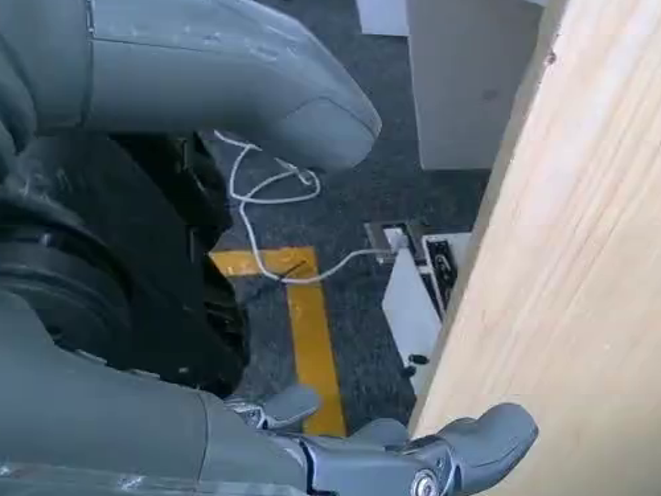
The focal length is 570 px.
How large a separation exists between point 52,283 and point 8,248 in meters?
0.03

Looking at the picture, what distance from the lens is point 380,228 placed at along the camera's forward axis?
111.4cm

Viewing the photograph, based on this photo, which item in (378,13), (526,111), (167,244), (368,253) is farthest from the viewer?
(378,13)

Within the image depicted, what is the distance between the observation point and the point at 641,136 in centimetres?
27.7

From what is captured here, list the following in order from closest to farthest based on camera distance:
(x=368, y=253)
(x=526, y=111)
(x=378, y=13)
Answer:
(x=526, y=111) < (x=368, y=253) < (x=378, y=13)

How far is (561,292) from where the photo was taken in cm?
36.1

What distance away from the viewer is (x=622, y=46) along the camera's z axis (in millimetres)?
239

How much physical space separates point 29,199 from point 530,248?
0.27 meters

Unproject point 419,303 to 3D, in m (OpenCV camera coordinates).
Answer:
(0.135, 0.084, 0.846)

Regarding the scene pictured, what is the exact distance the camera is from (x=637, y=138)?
0.28m

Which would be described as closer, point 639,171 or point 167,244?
point 639,171

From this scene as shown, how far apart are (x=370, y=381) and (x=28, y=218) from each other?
0.65 meters

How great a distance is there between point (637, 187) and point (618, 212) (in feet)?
0.06

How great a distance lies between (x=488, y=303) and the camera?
0.36 metres

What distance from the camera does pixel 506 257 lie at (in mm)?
328

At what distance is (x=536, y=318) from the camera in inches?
14.86

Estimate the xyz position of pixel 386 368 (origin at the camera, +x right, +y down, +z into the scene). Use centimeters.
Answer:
(9.1, 19.0, 89.1)

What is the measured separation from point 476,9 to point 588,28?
867 mm

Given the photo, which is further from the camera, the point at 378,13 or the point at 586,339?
the point at 378,13

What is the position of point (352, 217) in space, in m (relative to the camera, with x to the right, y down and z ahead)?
(0.046, -0.058, 1.128)

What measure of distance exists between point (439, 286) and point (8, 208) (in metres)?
0.64

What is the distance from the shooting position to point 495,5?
1.01 metres

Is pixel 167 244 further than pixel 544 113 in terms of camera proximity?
Yes
